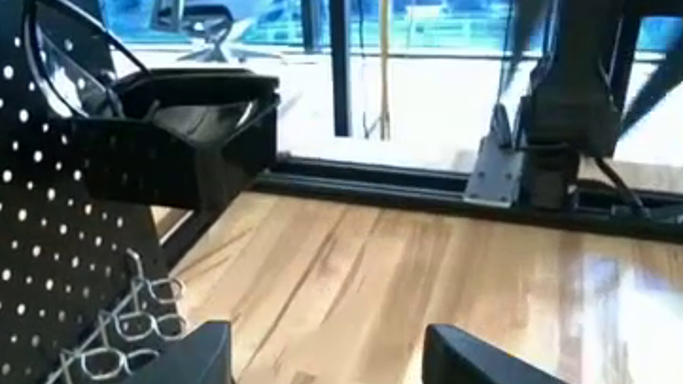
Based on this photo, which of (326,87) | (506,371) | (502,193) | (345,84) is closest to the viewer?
(506,371)

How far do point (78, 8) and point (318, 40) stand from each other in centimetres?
319.9

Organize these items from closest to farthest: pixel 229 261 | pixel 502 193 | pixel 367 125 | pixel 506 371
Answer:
pixel 506 371
pixel 229 261
pixel 502 193
pixel 367 125

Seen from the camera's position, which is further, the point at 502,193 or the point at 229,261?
the point at 502,193

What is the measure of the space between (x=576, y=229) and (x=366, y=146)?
315 millimetres

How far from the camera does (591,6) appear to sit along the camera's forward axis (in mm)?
574

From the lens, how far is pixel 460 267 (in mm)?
639

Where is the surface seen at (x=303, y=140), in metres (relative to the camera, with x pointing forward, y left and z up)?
(0.923, 0.060, 0.075)

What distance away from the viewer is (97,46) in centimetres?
37.5

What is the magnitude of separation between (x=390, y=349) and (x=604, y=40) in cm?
33.2

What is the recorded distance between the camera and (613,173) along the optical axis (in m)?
0.726

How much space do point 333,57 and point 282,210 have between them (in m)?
1.797

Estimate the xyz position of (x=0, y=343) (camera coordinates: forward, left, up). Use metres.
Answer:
(0.324, 0.196, -0.086)

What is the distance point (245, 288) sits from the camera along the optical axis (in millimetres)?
616

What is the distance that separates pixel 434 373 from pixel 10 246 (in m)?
0.303

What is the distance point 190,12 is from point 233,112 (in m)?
3.027

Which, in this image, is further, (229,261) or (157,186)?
(229,261)

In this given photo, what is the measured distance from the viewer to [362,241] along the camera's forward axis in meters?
0.688

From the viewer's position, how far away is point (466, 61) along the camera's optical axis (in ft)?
11.486

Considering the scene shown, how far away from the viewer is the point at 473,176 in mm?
767

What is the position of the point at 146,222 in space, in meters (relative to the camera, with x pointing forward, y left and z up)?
(0.444, 0.146, -0.022)

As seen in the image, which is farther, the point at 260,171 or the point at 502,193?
the point at 502,193

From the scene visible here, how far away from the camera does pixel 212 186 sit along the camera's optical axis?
317 millimetres
